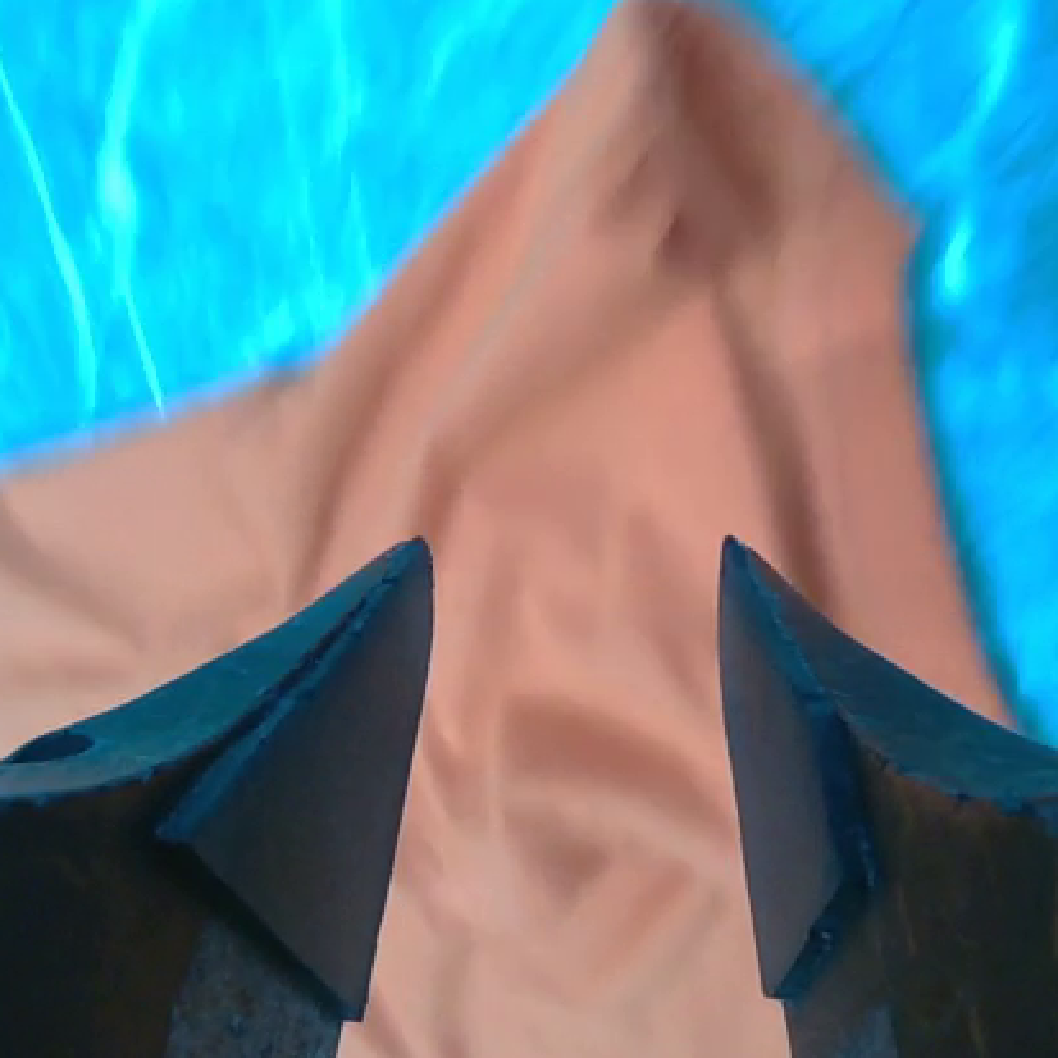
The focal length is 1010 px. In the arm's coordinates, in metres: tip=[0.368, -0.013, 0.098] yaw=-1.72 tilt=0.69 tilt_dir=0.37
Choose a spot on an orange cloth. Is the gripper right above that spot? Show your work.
Orange cloth: pixel (641, 357)
Going straight down, the gripper lands at: (732, 425)
Gap right in the image ≈ -0.019 m
Gap up in the image ≈ 0.015 m
Image right, in the arm's axes = (cos(yaw), sin(yaw)) = (cos(-1.72), sin(-1.72)) = (-0.149, -0.989)
Image up, in the arm's axes = (-sin(yaw), cos(yaw)) = (0.989, -0.149)
Move = gap right * image right + gap up * image up = -0.019 * (-0.149, -0.989) + 0.015 * (0.989, -0.149) = (0.018, 0.017) m
Target = tip + move = (0.368, -0.013) + (0.018, 0.017) = (0.386, 0.004) m
Distance to move = sqrt(0.018^2 + 0.017^2) = 0.025 m
Lined up (within 0.02 m)? 0.025 >= 0.02, so no
